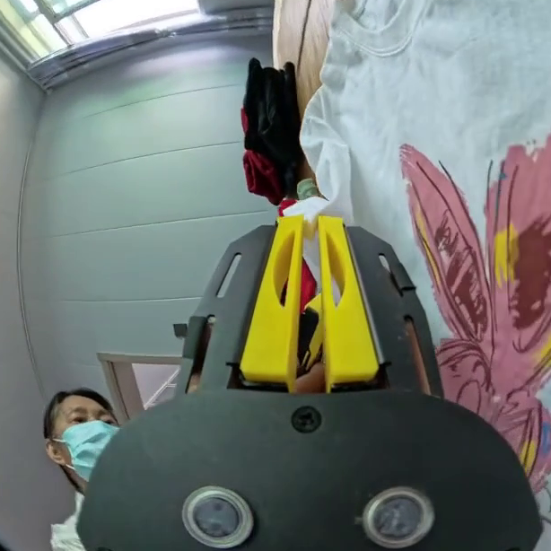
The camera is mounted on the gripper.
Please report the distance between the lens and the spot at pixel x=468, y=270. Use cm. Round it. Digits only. 11
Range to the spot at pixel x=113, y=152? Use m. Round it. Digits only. 1.60
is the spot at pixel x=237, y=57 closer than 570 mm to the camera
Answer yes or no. no
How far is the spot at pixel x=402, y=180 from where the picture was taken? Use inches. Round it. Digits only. 6
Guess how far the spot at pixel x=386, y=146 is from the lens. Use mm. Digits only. 177
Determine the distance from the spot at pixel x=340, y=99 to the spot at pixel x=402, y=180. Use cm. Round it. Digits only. 17
